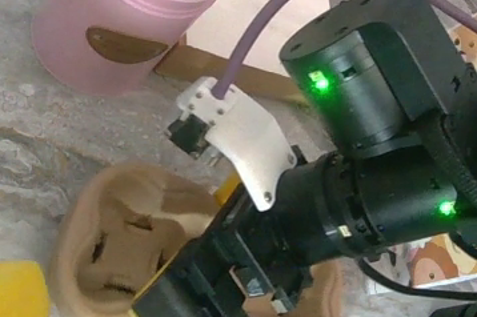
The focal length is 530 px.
The pulp cup carrier @ [92, 273] lies to the gripper's left.
Looking down the gripper's axis, the fingertips are behind the pulp cup carrier @ [92, 273] by 0.186 m.
